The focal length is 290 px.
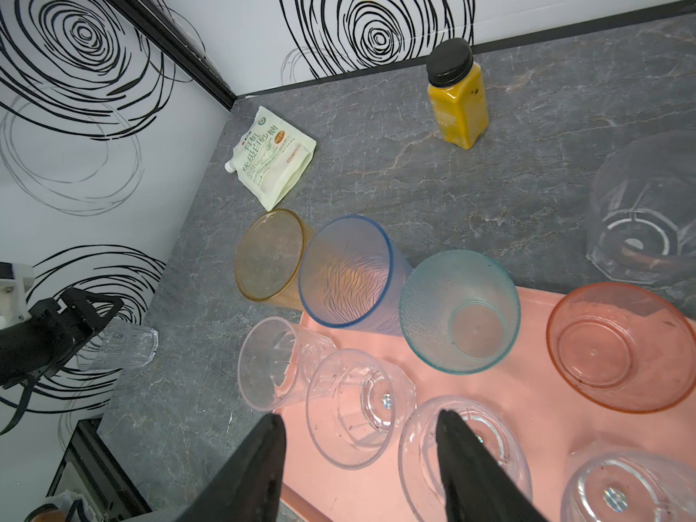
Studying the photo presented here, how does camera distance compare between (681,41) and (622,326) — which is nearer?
(622,326)

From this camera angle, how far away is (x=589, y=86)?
303 millimetres

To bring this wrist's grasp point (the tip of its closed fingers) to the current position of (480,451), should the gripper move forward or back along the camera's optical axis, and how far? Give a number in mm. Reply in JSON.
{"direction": "back", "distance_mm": 23}

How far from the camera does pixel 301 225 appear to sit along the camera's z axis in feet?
0.840

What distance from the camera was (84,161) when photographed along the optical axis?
0.559 m

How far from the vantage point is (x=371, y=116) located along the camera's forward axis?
1.490 ft

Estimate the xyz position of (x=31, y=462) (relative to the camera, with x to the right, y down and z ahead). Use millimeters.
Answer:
(-585, 350, 566)

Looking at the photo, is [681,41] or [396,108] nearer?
[681,41]

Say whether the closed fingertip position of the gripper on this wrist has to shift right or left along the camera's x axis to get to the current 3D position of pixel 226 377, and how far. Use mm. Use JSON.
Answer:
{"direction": "left", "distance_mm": 183}

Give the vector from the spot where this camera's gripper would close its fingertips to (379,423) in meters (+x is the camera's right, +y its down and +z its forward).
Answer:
(0.032, 0.111, 0.214)

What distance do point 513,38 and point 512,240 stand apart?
27.6cm

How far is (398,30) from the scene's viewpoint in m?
0.450

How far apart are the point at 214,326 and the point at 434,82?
18.02 inches

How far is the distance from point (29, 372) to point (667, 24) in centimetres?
79.2

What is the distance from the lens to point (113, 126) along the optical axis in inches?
23.02

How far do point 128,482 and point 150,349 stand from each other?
194 mm

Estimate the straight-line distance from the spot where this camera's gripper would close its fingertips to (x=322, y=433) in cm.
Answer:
18.8

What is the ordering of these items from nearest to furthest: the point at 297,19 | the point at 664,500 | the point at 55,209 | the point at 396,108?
the point at 664,500 → the point at 396,108 → the point at 297,19 → the point at 55,209

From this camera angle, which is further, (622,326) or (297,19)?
(297,19)

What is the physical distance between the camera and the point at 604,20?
0.325 m

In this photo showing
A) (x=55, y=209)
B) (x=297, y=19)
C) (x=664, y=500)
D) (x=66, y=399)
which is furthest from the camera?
(x=66, y=399)

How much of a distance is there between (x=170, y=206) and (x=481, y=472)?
774mm

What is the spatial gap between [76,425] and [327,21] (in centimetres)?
86.1

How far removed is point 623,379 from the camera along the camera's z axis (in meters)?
0.219

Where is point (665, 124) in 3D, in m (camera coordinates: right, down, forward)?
(0.294, -0.118, 0.259)

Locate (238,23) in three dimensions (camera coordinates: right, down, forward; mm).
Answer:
(-205, -419, 555)

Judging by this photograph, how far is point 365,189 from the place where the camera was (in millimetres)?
417
